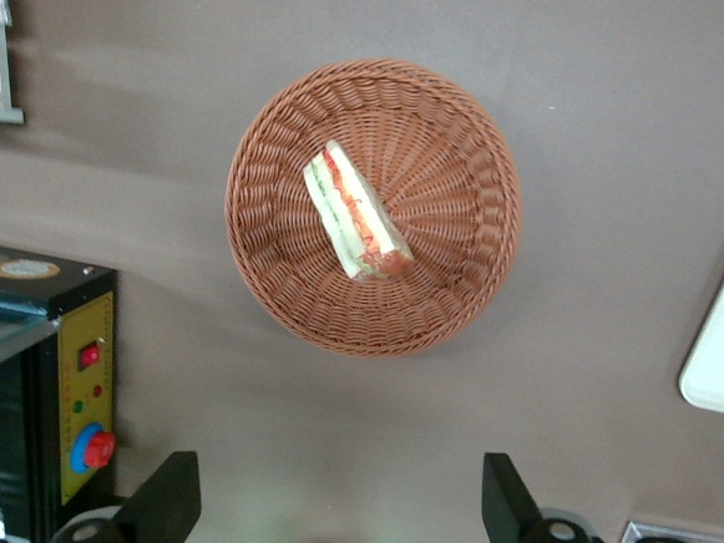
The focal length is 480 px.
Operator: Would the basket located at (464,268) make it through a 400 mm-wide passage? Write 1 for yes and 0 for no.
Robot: 1
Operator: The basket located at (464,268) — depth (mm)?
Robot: 526 mm from the camera.
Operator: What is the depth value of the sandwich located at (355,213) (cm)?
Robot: Its depth is about 43.5 cm.
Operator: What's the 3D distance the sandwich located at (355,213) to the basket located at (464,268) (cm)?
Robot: About 15.1 cm apart.
